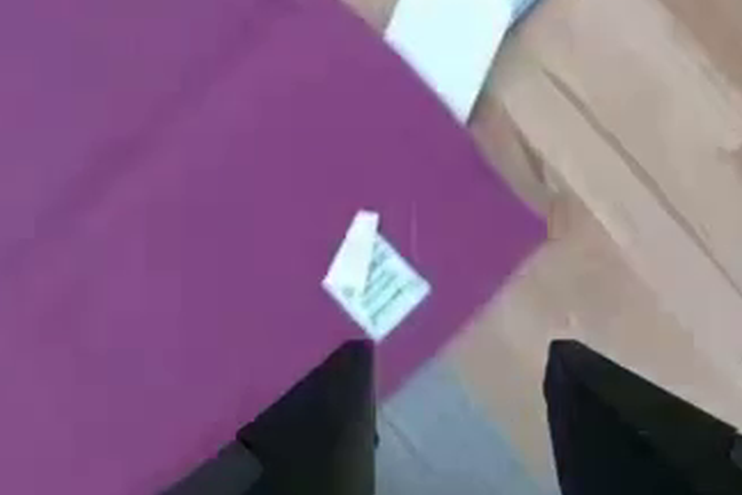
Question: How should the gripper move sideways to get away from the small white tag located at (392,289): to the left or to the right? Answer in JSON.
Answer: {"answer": "right"}

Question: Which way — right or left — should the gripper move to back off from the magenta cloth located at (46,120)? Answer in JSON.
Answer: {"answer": "right"}

